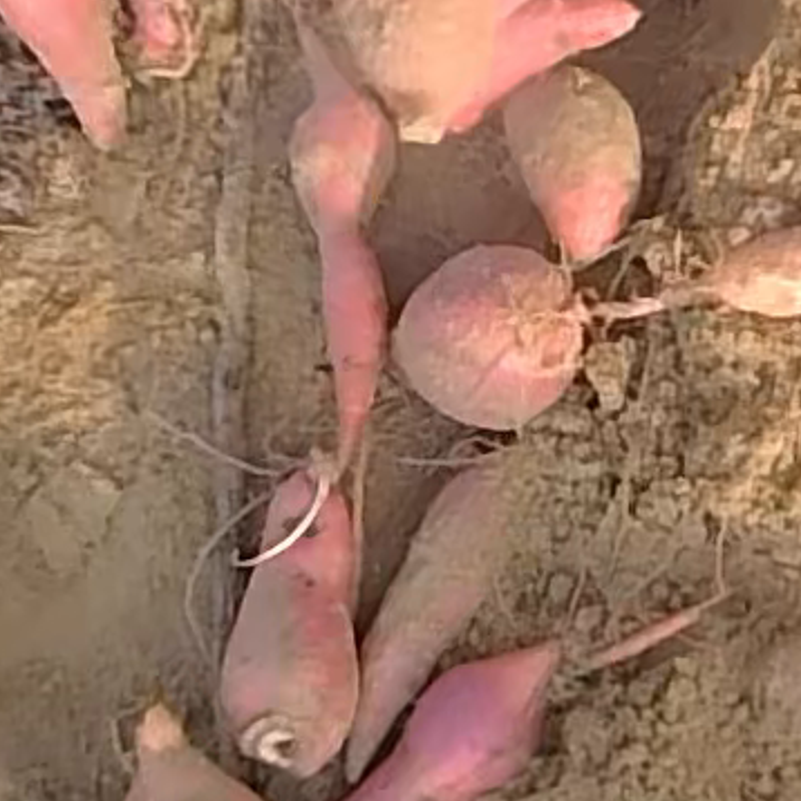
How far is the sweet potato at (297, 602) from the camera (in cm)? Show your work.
Edge pixels: (342, 486), (263, 764)
Real size ≈ 10.4 cm
Apparent size = √((342 − 263)² + (764 − 486)²) = 289 px
Focal length ≈ 1250 px
Depth = focal length × real size ÷ apparent size = 1250 × 10.4 ÷ 289 = 45.0 cm
